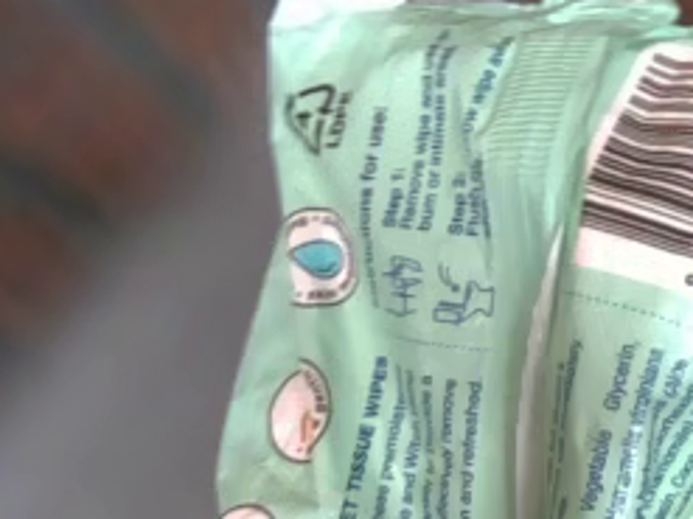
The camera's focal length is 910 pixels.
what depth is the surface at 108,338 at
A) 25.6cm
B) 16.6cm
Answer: A
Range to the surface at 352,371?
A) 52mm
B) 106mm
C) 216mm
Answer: B
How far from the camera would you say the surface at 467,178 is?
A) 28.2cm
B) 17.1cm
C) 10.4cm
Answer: C
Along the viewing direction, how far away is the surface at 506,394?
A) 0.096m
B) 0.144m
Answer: A
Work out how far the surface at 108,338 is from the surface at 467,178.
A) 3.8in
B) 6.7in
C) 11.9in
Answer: B
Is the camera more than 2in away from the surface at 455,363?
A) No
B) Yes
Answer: B
